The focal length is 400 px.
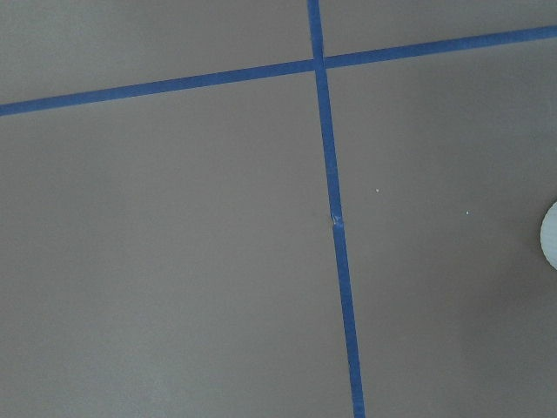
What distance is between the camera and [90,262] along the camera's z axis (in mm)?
371

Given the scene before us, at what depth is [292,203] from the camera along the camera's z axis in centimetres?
35.7

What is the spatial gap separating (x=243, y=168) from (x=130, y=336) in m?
0.187

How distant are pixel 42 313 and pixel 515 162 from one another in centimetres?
44.5

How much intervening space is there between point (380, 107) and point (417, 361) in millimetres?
227

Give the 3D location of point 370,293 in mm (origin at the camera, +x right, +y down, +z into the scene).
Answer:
(81, 73, 359)

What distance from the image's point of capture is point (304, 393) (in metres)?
0.369

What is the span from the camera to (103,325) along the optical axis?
375 mm

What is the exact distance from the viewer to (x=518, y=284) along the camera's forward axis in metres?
0.351

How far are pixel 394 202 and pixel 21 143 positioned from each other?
13.35 inches

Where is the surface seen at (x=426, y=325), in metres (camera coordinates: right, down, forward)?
(0.131, 0.101, 0.358)

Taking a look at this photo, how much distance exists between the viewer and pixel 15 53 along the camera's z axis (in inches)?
14.21

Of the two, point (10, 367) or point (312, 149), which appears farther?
point (10, 367)

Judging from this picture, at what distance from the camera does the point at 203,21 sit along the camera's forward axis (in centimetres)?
35.0

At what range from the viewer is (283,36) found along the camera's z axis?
0.347 m

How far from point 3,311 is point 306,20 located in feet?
1.257

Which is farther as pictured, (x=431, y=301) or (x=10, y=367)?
(x=10, y=367)

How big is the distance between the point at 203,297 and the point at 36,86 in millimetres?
241

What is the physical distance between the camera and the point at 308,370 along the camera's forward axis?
0.367 metres

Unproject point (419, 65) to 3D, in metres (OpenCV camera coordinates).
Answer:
(0.119, -0.123, 0.343)
